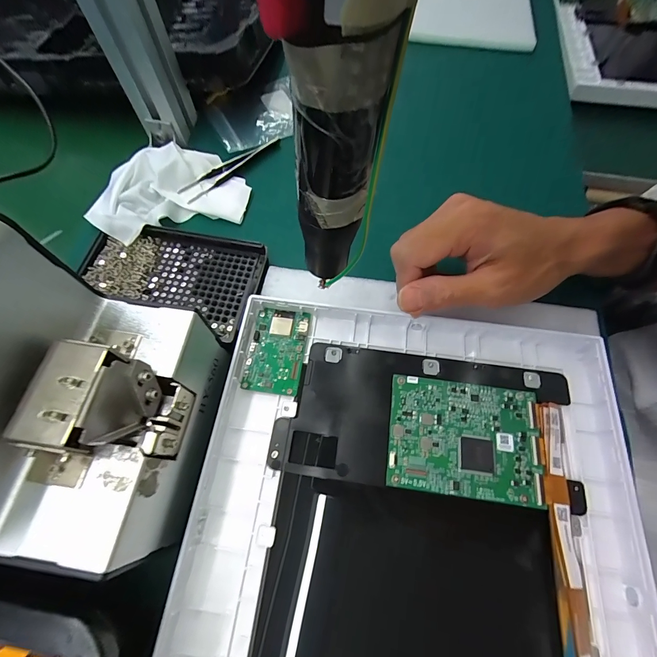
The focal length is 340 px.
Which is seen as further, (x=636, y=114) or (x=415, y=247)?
(x=636, y=114)

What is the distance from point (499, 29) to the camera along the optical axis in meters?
0.56

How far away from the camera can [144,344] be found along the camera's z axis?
0.18 metres

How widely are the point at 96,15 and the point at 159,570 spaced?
0.40 meters

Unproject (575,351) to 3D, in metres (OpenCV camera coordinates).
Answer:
(0.181, 0.017, 0.248)

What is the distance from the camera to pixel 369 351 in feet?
0.80

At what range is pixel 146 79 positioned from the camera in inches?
11.62

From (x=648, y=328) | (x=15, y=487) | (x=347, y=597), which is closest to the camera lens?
(x=15, y=487)

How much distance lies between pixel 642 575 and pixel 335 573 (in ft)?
0.94

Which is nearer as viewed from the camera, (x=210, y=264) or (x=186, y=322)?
(x=186, y=322)

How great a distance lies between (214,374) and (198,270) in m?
0.10

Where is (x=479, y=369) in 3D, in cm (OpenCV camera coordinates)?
(10.6, 2.9, 23.8)

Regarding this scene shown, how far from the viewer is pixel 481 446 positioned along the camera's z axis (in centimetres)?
21.3

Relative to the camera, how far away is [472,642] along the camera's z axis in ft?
1.11

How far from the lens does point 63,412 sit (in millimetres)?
141

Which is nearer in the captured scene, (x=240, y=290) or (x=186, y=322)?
(x=186, y=322)

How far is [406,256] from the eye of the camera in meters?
0.21

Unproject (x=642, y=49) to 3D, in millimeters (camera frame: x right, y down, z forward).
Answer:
(609, -540, 656)

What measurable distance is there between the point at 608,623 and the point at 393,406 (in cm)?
15.9

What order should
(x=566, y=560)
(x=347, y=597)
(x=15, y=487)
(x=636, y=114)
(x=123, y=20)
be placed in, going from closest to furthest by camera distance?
1. (x=15, y=487)
2. (x=566, y=560)
3. (x=123, y=20)
4. (x=347, y=597)
5. (x=636, y=114)

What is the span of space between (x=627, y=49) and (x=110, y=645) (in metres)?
1.11

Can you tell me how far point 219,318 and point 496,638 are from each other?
0.41 m

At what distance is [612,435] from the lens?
211 mm
